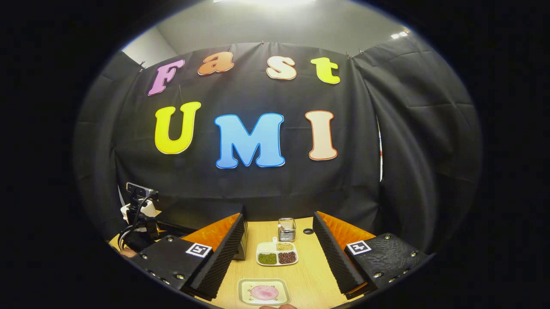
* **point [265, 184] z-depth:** 68.3 cm
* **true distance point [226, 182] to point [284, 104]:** 54.5 cm
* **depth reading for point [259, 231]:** 59.2 cm
